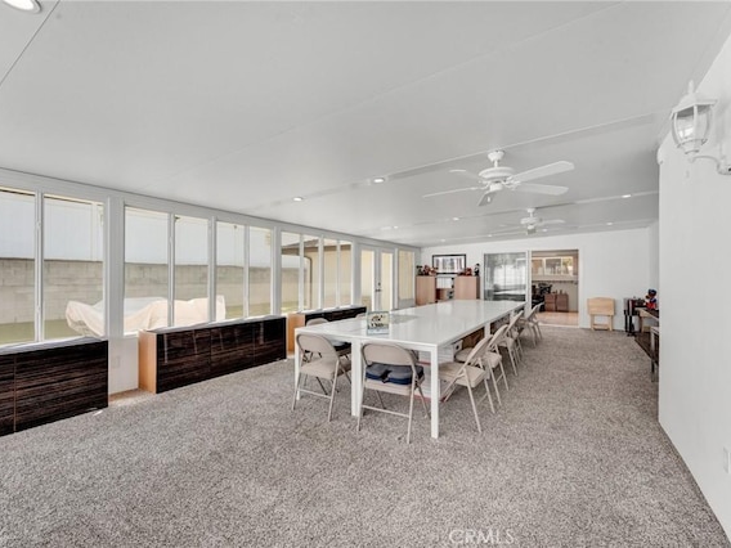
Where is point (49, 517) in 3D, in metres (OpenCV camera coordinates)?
(-1.80, 1.39, 1.88)

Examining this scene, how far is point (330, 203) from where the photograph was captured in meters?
4.83

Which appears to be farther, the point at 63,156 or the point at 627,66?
the point at 63,156

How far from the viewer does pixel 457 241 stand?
9.49 m

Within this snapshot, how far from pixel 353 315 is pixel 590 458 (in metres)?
5.56

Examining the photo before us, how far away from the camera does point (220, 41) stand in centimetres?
150

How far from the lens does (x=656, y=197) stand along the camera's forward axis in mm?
4473

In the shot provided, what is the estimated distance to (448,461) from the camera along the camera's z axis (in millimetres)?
2316

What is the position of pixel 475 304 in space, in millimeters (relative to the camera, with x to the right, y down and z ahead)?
(2212, 604, 6379)

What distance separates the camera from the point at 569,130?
2375 millimetres

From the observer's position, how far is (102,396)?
3.53 meters

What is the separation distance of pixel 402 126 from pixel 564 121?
114 centimetres

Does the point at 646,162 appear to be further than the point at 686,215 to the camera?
Yes

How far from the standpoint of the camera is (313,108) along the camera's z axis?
2.09m

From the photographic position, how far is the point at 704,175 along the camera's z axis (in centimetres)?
182

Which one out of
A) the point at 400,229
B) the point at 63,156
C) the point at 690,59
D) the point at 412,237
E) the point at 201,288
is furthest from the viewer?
the point at 412,237

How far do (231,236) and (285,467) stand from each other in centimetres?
417

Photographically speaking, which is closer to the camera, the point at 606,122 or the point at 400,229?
the point at 606,122

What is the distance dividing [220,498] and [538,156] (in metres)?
3.58

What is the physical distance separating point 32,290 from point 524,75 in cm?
494

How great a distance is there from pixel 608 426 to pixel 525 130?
103 inches

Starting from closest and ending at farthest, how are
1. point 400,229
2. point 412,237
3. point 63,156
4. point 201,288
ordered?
point 63,156 < point 201,288 < point 400,229 < point 412,237

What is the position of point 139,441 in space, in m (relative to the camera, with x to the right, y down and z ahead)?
(-1.88, 1.40, 2.74)
